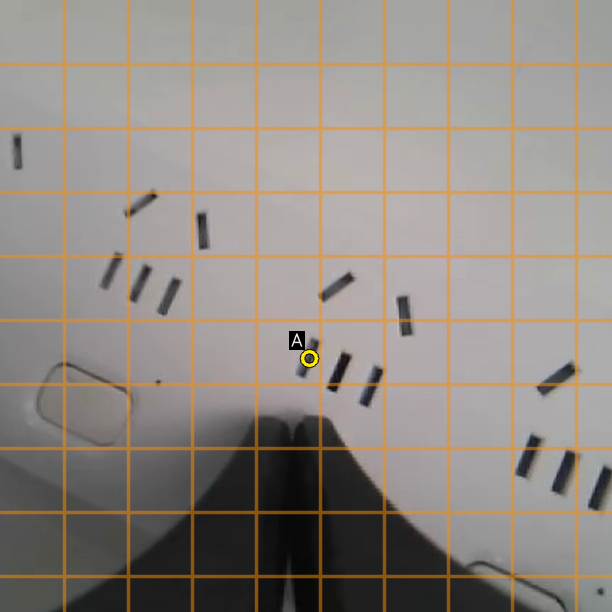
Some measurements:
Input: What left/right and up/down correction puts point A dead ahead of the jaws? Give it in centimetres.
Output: Right by 0.3 centimeters, up by 2.1 centimeters.
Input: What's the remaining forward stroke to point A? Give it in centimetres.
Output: 1.4 centimeters.
